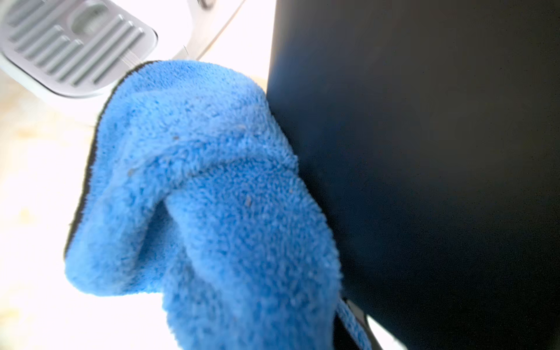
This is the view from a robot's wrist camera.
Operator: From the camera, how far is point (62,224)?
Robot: The depth is 0.131m.
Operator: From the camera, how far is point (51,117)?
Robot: The depth is 0.145m.
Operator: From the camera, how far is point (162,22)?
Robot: The depth is 0.146m.
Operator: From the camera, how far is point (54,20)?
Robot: The depth is 0.137m.
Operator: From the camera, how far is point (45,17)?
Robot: The depth is 0.137m.
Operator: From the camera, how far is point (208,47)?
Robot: The depth is 0.164m.
